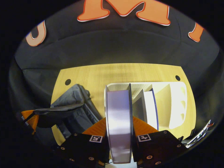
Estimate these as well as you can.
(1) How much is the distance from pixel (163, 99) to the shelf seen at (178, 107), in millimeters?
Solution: 86 mm
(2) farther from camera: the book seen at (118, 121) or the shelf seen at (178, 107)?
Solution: The shelf
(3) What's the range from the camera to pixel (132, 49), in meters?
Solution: 0.359 m
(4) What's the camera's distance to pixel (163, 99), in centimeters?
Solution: 26.6 cm
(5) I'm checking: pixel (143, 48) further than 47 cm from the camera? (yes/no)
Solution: No
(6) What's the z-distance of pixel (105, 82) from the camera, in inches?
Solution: 18.5 in
